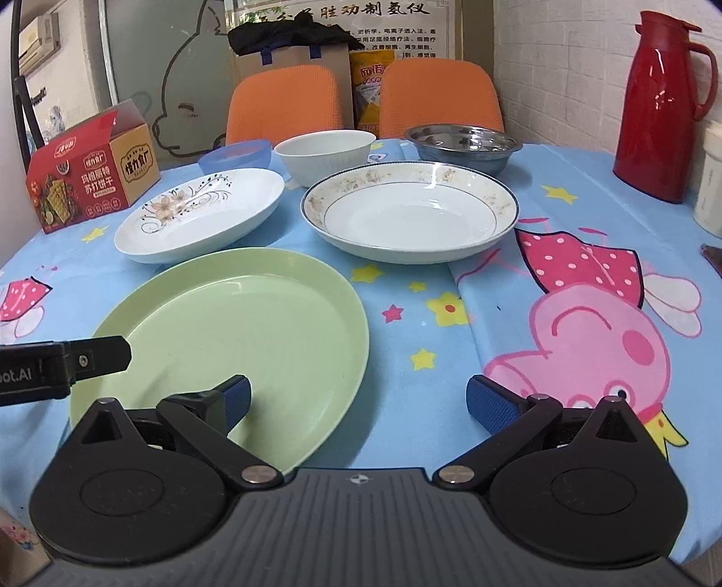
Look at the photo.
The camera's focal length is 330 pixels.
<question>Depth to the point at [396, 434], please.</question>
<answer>13.9 centimeters.</answer>
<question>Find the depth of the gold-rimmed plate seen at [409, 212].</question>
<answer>29.4 centimeters.</answer>
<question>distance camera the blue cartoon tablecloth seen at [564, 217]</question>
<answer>28.5 centimeters.</answer>
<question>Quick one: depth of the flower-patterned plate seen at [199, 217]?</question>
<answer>33.0 centimeters.</answer>
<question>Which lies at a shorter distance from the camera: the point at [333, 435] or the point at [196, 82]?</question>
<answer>The point at [333, 435].</answer>
